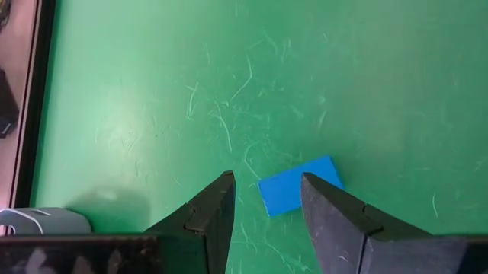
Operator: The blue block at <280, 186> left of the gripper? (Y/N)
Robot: N
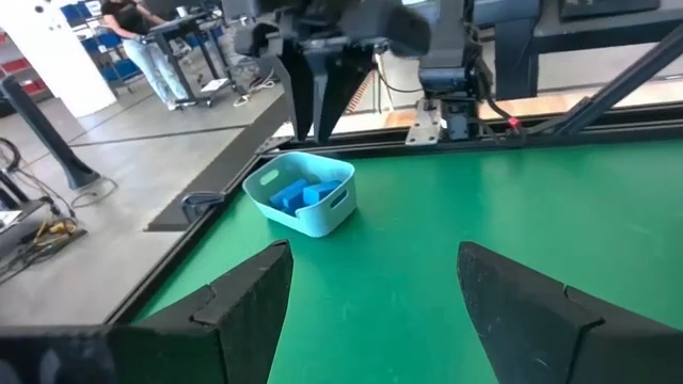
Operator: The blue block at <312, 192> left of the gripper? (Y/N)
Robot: Y
